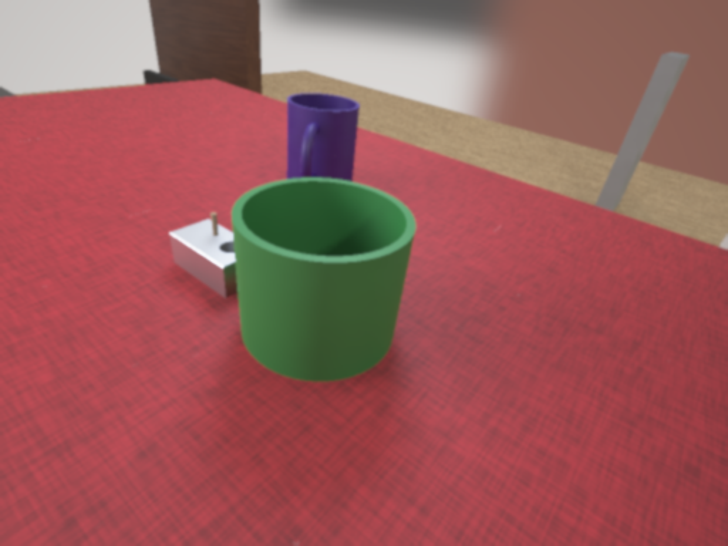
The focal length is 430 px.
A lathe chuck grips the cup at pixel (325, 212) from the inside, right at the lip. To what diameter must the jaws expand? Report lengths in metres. 0.09 metres
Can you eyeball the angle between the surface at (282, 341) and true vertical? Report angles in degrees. 1 degree
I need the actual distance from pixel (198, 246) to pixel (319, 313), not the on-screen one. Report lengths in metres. 0.13 metres
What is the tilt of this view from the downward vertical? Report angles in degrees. 56 degrees
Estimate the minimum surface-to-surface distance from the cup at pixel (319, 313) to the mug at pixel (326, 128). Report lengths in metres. 0.11 metres
